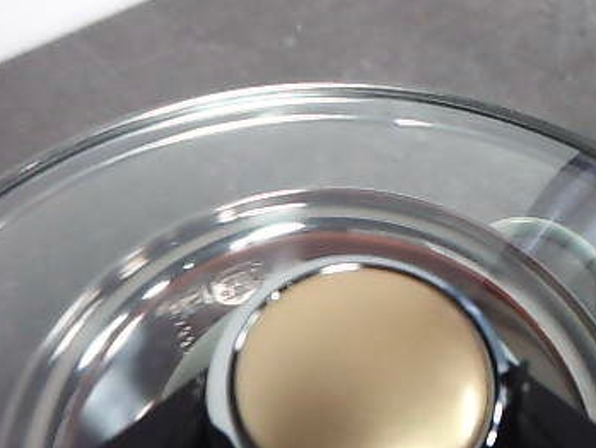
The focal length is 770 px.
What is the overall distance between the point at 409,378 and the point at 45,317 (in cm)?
11.3

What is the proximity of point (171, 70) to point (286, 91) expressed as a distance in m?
0.476

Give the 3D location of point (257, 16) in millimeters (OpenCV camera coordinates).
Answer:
(-37, -189, 714)

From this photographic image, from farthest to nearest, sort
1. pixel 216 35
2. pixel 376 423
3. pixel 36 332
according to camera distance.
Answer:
pixel 216 35
pixel 36 332
pixel 376 423

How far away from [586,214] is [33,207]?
13.7 cm

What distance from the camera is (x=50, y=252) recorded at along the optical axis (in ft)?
0.632

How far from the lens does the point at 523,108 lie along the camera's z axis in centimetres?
61.3

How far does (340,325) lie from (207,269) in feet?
0.288

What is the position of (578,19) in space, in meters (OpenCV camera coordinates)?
(0.253, -0.185, 0.688)

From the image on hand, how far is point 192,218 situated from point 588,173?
0.102 metres

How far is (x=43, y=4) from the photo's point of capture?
673 millimetres

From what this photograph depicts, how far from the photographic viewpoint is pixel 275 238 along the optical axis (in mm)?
196

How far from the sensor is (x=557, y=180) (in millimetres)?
196

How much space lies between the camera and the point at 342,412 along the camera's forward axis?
103 mm

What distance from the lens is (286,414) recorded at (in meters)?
0.103

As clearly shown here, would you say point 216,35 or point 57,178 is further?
point 216,35

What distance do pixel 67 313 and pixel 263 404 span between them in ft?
0.329

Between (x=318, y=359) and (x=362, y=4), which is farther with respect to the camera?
(x=362, y=4)

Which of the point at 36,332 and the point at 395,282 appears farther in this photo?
the point at 36,332

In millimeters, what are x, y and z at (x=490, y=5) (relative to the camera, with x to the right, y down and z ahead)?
(179, -202, 710)

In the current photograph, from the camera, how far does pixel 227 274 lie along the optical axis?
19.2 centimetres

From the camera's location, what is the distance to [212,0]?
28.79 inches

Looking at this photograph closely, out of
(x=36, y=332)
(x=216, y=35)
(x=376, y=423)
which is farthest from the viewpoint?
(x=216, y=35)
